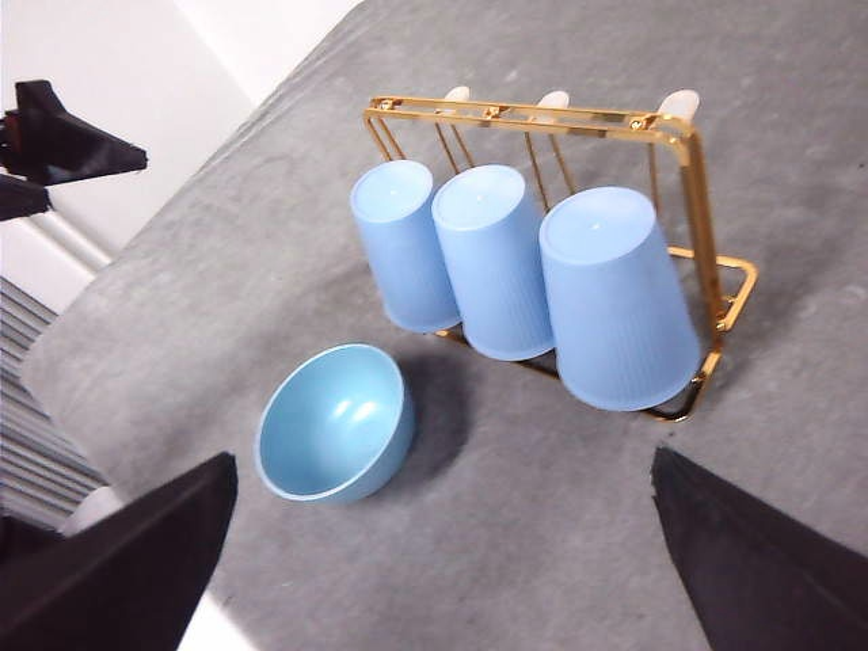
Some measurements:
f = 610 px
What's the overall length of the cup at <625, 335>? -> 12.3 cm
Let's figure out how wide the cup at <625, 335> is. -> 6.6 cm
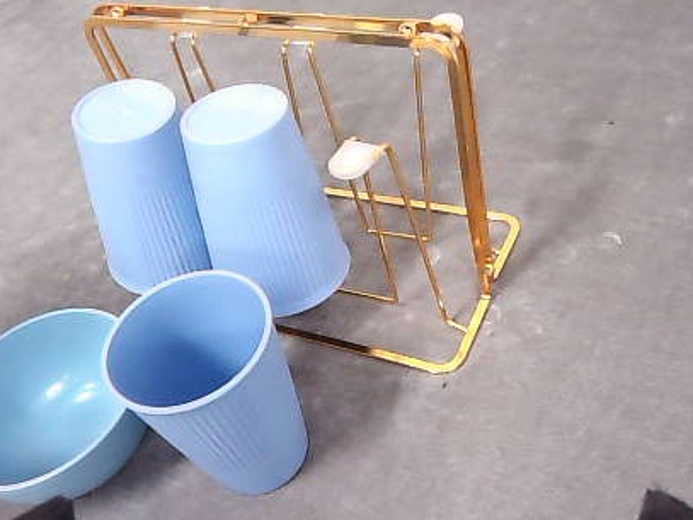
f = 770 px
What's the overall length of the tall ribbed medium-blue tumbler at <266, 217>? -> 12.6 cm
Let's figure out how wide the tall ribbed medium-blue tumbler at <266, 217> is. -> 6.6 cm
